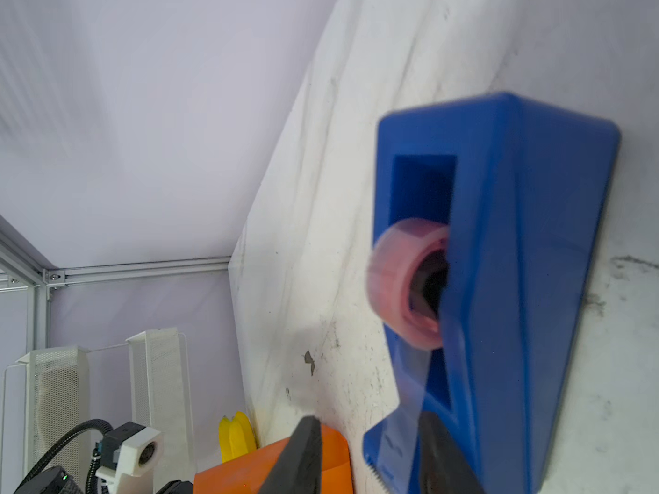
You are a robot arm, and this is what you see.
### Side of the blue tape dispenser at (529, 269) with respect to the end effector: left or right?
right

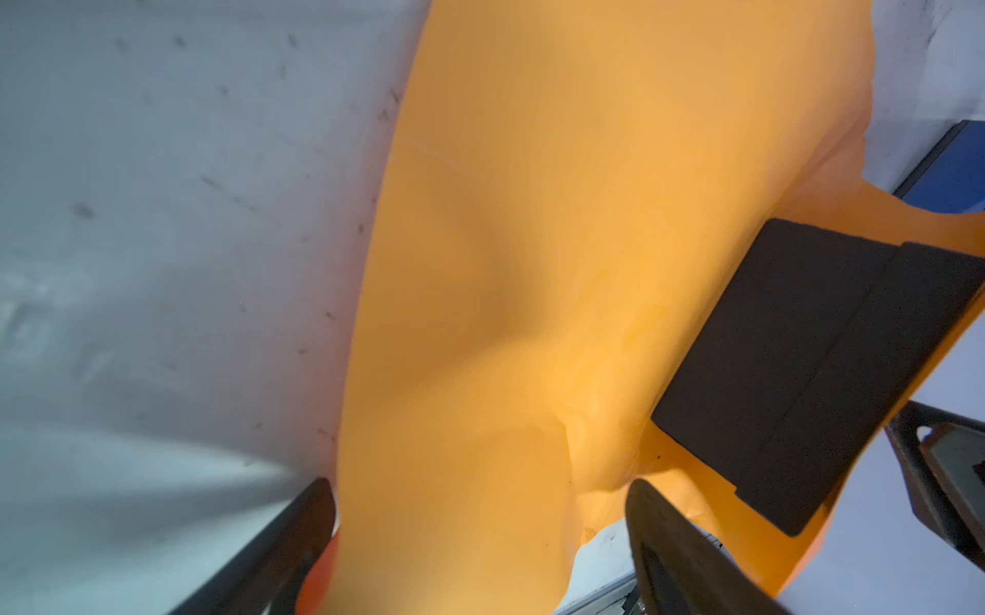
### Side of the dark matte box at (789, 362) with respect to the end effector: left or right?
right

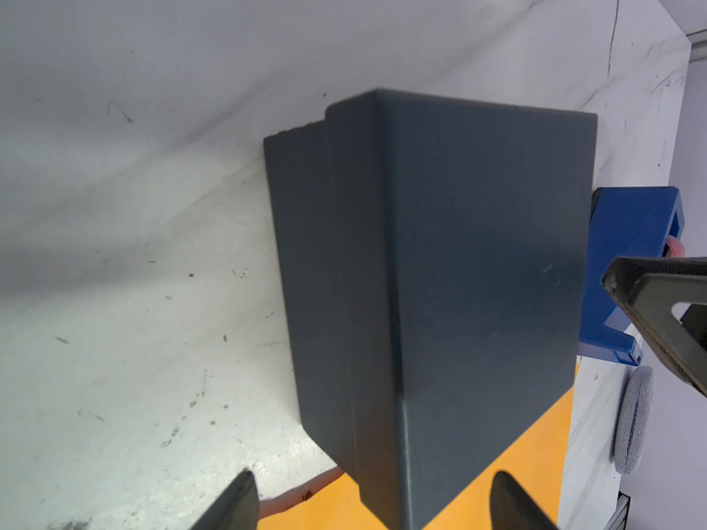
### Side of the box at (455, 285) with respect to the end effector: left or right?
right

